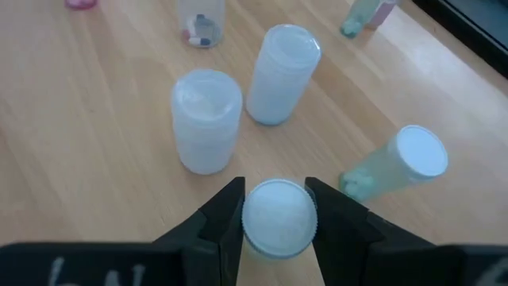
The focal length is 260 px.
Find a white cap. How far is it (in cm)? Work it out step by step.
Location: (258, 218)
Endpoints: (279, 179), (279, 258)
Apparent size = 258 - 179 = 79 px
True size ≈ 2.6 cm
Distance = focal length × true size / apparent size = 260 × 2.6 / 79 = 8.6 cm
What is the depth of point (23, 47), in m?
0.182
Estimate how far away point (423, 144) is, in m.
0.121
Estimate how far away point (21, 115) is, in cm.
16.1
